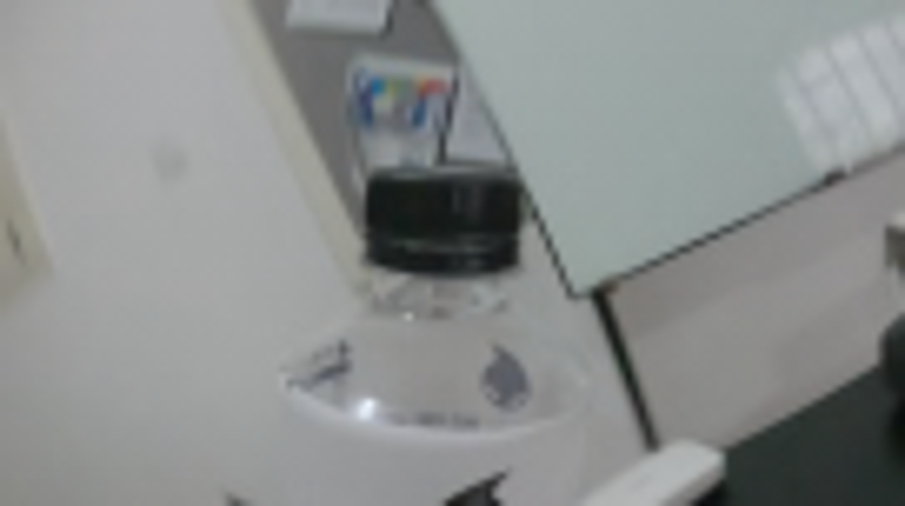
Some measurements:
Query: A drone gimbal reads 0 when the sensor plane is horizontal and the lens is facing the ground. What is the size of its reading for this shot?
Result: 85°.
